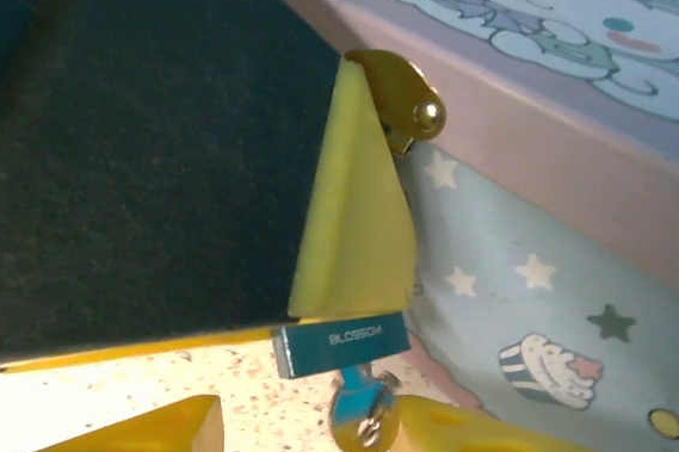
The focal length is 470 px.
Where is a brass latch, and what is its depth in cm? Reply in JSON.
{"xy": [407, 103], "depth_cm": 7.3}
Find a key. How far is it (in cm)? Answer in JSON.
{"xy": [364, 412], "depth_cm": 8.5}
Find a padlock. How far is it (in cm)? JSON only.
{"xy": [341, 348], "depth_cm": 7.7}
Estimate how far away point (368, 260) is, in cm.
6.5
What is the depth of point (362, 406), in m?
0.085
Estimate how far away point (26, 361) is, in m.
0.040
